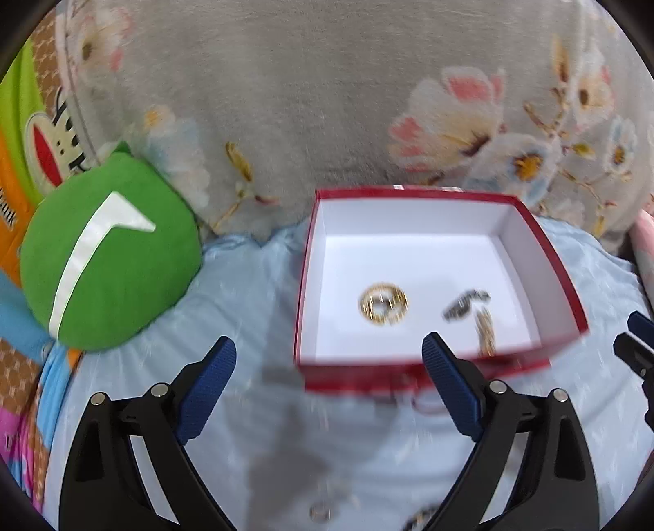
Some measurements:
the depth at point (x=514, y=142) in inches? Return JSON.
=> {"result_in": 11.0}
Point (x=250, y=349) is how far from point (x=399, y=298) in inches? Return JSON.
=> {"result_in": 7.8}
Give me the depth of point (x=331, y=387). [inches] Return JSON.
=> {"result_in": 9.4}
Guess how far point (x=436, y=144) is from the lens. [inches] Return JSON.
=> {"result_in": 12.2}
